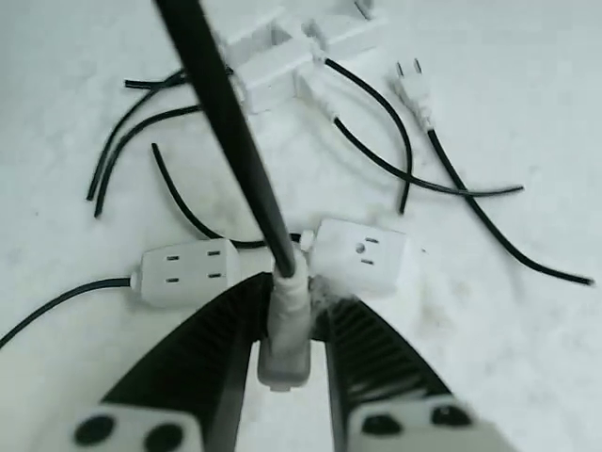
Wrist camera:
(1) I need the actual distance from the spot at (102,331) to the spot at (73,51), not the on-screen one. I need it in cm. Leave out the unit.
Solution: 20.7
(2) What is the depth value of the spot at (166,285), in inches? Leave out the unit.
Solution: 8.3
